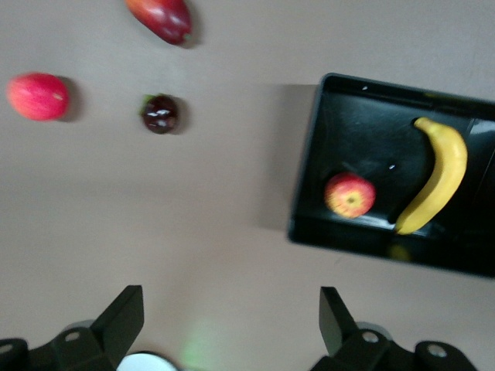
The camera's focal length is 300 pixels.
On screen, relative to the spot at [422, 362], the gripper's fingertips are higher.
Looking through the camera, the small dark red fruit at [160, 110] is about 45 centimeters away.
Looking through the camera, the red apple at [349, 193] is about 45 centimeters away.
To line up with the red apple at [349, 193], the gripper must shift right.
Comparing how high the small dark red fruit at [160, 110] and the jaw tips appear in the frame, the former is higher.
